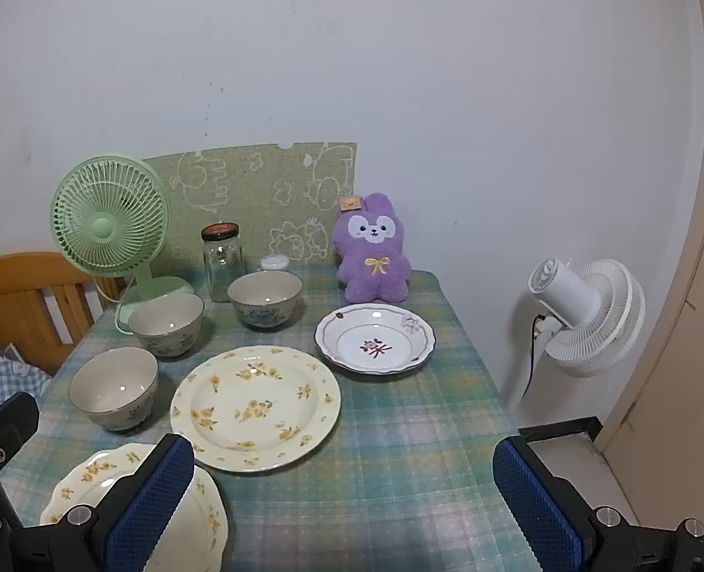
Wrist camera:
Is it more than 60in from the camera to the spot at <391, 122>?
Nope.
What distance separates the spot at <154, 263> from the camera?
29.7in.
Give me the range from the camera to the spot at <32, 297>.
27.8in.
Camera-to-spot at <351, 443> range?
15.0in.
Less than 26in from the camera: is that where the spot at <531, 395> is?
Nope.
Judging by depth only, is the spot at <239, 431> nearer to the viewer than the spot at <400, 362>?
Yep.
